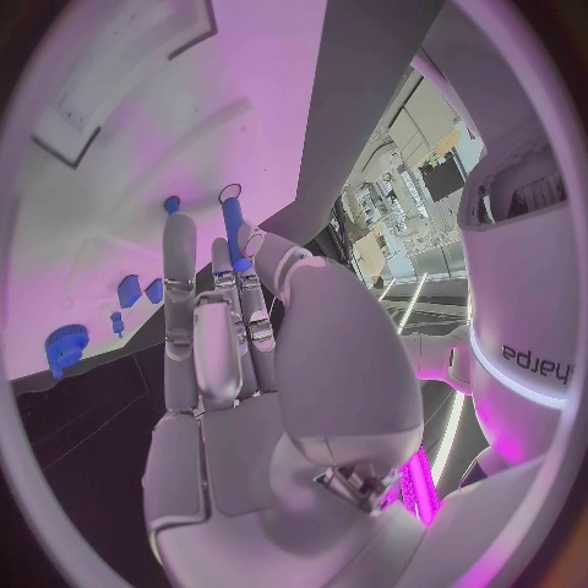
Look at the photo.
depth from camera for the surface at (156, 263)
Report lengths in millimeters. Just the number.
134
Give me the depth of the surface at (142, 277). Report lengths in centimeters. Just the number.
13.1
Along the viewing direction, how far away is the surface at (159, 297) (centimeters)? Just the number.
15.5
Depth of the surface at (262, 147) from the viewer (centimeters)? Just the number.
11.5
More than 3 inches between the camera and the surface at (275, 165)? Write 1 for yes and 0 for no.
1
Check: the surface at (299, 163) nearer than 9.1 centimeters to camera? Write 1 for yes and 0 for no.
0
